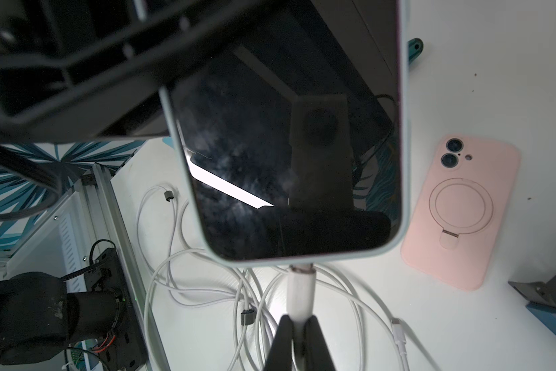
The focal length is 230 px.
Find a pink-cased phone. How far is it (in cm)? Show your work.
Pixel: (448, 243)
Endpoints: (437, 278), (484, 138)
Span in the image = sqrt((484 - 437)^2 + (278 - 138)^2) = 148 px
Actual span: about 15.4 cm
Distance from the camera = focal length * actual span / span in the image = 230 * 15.4 / 148 = 23.9 cm
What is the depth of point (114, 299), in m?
0.35
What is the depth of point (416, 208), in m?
0.26
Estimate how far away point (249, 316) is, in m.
0.29
